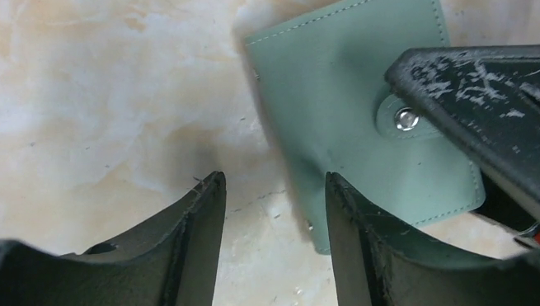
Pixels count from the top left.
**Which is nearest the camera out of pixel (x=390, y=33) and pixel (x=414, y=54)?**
pixel (x=414, y=54)

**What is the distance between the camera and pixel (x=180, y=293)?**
80 mm

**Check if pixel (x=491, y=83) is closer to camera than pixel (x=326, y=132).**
yep

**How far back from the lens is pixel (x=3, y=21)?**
115 mm

